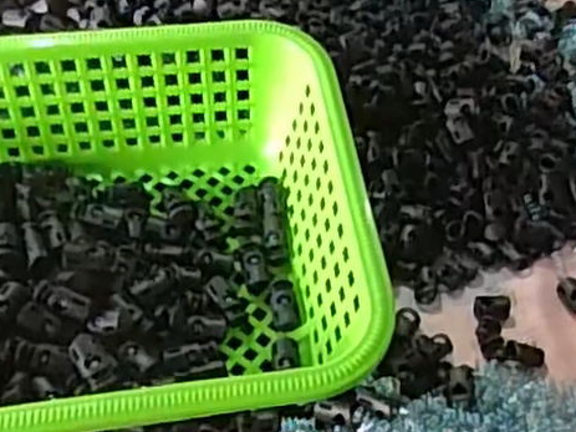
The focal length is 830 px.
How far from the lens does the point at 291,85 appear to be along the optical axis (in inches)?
17.94

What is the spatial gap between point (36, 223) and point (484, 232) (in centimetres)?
25.3

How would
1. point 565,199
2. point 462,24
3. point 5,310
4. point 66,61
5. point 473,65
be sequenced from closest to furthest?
point 5,310
point 66,61
point 565,199
point 473,65
point 462,24

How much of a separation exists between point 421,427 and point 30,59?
0.275 metres

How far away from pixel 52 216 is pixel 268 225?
0.115 meters

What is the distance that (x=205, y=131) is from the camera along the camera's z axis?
1.610 ft

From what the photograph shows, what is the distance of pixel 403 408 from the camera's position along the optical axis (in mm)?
386

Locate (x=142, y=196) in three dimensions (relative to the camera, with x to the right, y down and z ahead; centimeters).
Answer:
(-8.2, -1.1, 47.5)

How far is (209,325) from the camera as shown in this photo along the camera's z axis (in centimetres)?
42.4

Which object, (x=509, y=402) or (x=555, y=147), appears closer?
(x=509, y=402)

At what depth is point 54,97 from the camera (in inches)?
18.14

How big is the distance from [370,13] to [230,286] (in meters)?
0.271

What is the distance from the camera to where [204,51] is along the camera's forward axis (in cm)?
45.8

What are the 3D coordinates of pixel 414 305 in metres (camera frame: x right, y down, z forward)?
(0.072, 0.051, 0.465)

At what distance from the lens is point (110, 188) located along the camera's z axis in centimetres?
47.3

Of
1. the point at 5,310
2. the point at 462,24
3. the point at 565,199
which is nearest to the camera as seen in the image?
the point at 5,310

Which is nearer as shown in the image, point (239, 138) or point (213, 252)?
point (213, 252)

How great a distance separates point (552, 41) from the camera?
634mm

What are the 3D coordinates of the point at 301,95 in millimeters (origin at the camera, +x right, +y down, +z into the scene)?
(8, -66, 454)

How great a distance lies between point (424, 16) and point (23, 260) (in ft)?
1.133

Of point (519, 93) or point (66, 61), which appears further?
point (519, 93)

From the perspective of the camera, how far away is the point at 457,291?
47.2 centimetres

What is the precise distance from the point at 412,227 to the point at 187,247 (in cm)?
13.1
